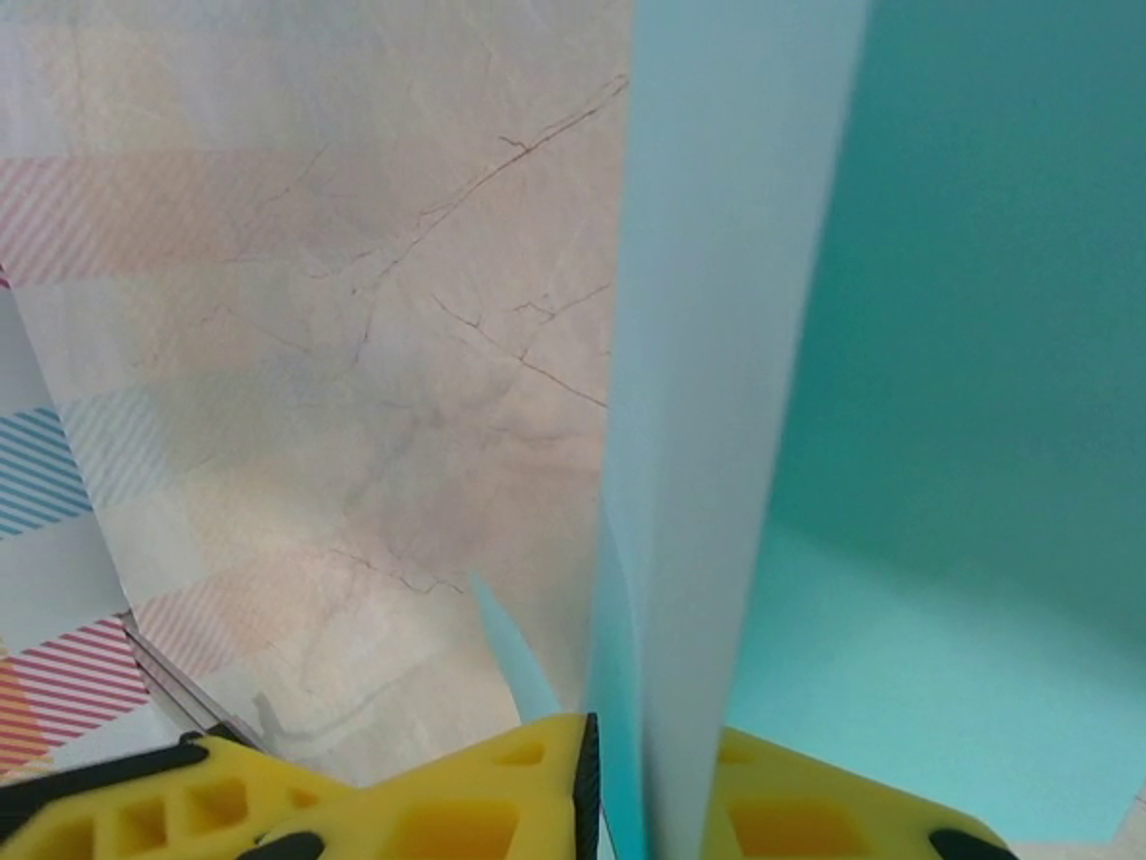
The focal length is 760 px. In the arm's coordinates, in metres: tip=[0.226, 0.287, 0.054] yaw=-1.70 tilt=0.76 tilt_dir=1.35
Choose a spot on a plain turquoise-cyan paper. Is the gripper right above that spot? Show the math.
Plain turquoise-cyan paper: at (994, 598)
Spot straight below the gripper: (797, 612)
Offset right in the image ≈ 0.027 m
Offset up in the image ≈ 0.014 m
Image right, in the arm's axes = (cos(yaw), sin(yaw)) = (cos(-1.70), sin(-1.70)) = (-0.129, -0.992)
Image up, in the arm's axes = (-sin(yaw), cos(yaw)) = (0.992, -0.129)
Move = offset right * image right + offset up * image up = 0.027 * (-0.129, -0.992) + 0.014 * (0.992, -0.129) = (0.010, -0.029) m
Target = tip + move = (0.226, 0.287) + (0.010, -0.029) = (0.236, 0.258) m
Length of the move = sqrt(0.010^2 + (-0.029)^2) = 0.031 m
Lined up (within 0.02 m)? 0.031 >= 0.02, so no
